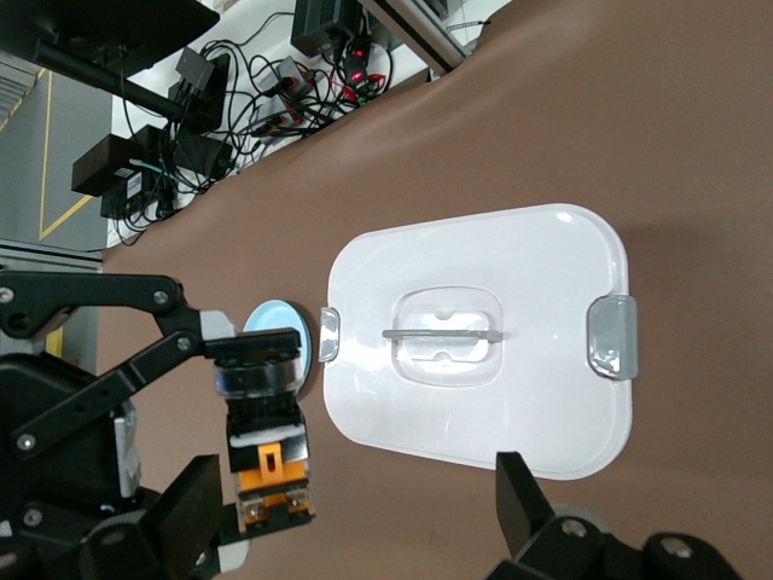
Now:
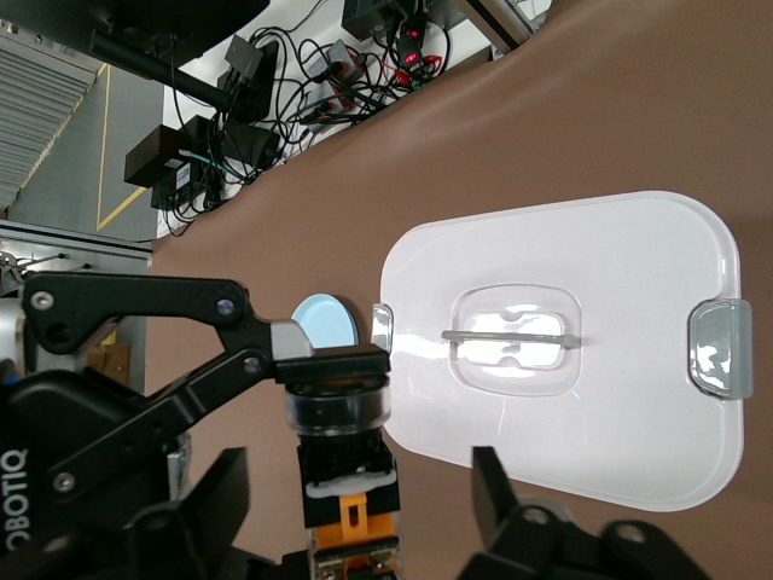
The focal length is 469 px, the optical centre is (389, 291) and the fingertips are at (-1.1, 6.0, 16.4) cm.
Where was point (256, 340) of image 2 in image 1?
[188, 324]
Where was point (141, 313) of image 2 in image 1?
[90, 306]
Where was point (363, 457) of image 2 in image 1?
[278, 416]
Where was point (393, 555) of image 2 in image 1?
[305, 495]
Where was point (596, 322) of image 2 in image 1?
[514, 318]
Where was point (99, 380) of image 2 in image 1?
[54, 361]
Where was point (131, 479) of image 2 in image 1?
[83, 438]
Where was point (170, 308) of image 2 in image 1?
[114, 299]
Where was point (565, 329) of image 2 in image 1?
[489, 325]
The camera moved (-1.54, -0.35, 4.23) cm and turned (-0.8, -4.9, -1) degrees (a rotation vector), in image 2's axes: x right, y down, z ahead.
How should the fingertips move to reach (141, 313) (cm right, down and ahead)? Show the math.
In image 1: (90, 306)
Lens distortion: too large to triangulate
Depth by eye: about 16.4 cm
Right of the camera = (x - centre x) * depth / focal length = (141 - 389) * 16.4 / 469 = -8.7 cm
Down from the camera = (y - centre y) * depth / focal length = (313 - 291) * 16.4 / 469 = 0.8 cm
Offset = (right, down, depth) - fingertips = (-8.7, 0.8, 16.4) - (-1.1, 6.0, 16.4) = (-7.6, -5.2, 0.0) cm
Between the fingers? no
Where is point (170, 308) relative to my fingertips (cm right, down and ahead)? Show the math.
In image 1: (114, 299)
Lens distortion: too large to triangulate
Depth by eye: about 16.0 cm
Right of the camera = (x - centre x) * depth / focal length = (170 - 389) * 16.0 / 469 = -7.5 cm
Down from the camera = (y - centre y) * depth / focal length = (308 - 291) * 16.0 / 469 = 0.6 cm
Offset = (right, down, depth) - fingertips = (-7.5, 0.6, 16.0) - (-1.1, 6.0, 16.4) = (-6.4, -5.4, -0.4) cm
Between the fingers? no
